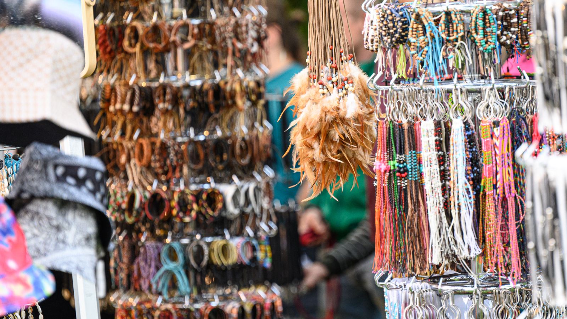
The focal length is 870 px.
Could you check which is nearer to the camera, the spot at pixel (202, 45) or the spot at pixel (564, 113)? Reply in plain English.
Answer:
Closer: the spot at pixel (564, 113)
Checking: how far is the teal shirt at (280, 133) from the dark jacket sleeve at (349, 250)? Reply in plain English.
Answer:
They're about 0.48 m apart.
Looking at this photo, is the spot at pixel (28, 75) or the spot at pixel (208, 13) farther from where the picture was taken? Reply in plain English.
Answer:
The spot at pixel (208, 13), it's more distant.
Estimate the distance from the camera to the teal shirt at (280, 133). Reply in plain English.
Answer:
The camera is 3.10 m from the teal shirt at (280, 133).
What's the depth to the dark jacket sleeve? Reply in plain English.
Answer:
Close to 3.06 m.
